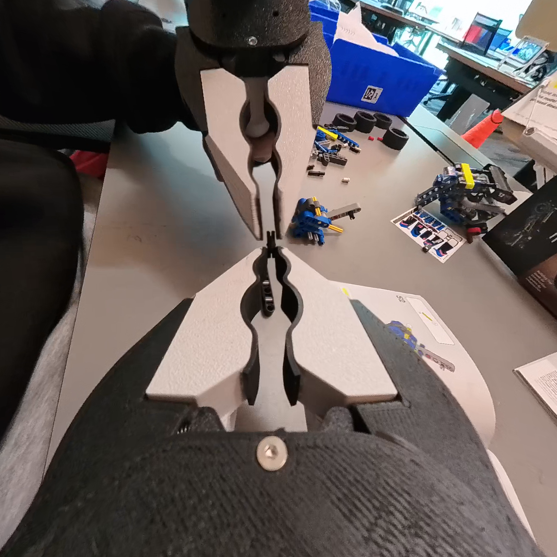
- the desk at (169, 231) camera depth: 225 mm
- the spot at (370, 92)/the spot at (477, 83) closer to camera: the spot at (370, 92)
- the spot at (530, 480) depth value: 182 mm
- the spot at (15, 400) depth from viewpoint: 160 mm
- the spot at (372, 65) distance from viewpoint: 515 mm
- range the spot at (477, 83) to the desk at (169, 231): 2391 mm
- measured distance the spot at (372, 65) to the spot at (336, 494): 685 mm
